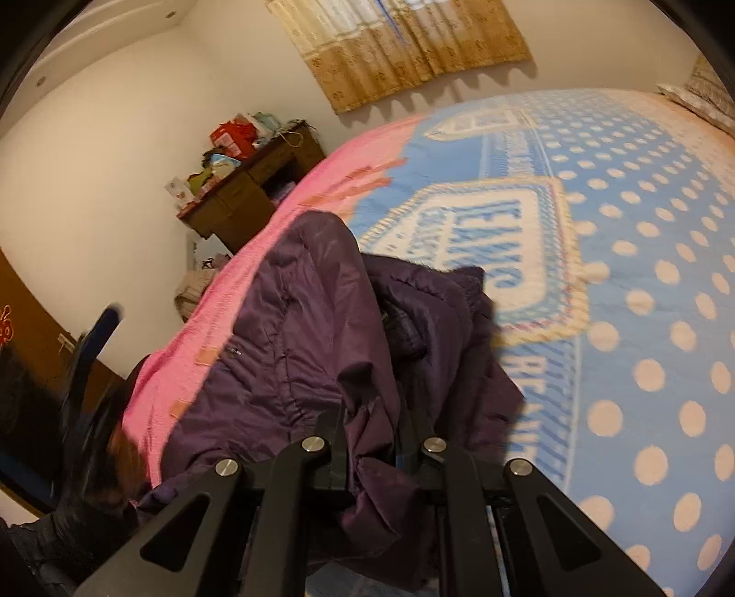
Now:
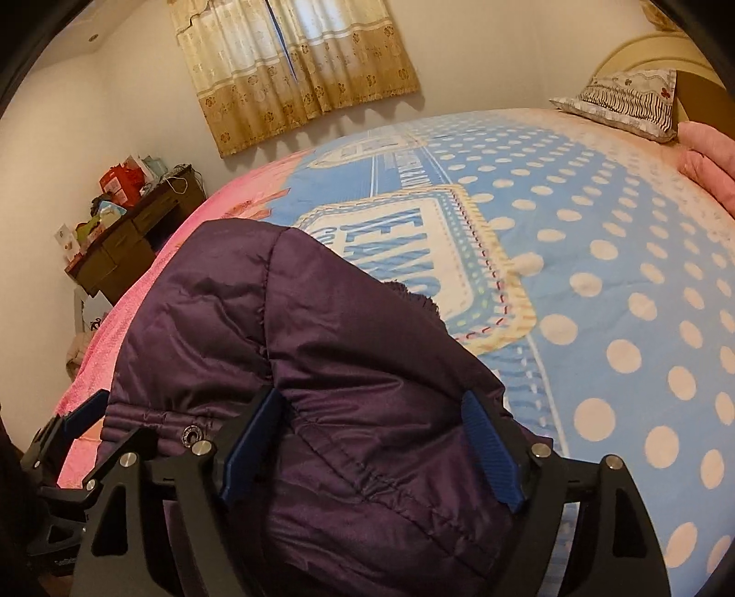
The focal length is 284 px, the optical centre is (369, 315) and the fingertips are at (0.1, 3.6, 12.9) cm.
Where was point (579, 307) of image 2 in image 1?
[627, 322]
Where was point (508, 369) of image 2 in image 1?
[554, 358]
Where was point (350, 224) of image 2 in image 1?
[459, 206]
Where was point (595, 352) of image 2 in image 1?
[626, 364]
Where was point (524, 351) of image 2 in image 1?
[569, 347]
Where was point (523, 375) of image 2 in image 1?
[562, 366]
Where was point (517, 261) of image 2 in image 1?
[589, 269]
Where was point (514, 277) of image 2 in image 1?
[582, 282]
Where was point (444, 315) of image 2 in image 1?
[518, 304]
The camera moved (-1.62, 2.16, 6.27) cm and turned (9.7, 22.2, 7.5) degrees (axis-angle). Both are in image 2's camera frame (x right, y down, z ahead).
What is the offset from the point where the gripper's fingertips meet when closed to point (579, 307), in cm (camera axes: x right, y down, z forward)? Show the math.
Same point in image 1: (627, 322)
Lens distortion: too large to triangulate
Depth by eye ≈ 16.7 cm
Right of the camera ≈ 15.5 cm
Down from the camera ≈ -0.6 cm
Offset = (right, down, depth) - fingertips = (15.5, -0.6, 16.7) - (0.1, 3.6, 12.9) = (15.4, -4.2, 3.8) cm
Would the fingertips close on that exact spot? no
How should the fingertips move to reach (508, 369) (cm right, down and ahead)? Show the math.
Same point in image 1: (554, 358)
Lens distortion: too large to triangulate
Depth by eye ≈ 15.8 cm
Right of the camera ≈ 8.6 cm
Down from the camera ≈ 3.4 cm
Offset = (right, down, depth) - fingertips = (8.6, 3.4, 15.8) - (0.1, 3.6, 12.9) = (8.5, -0.2, 2.9) cm
Would the fingertips close on that exact spot? no
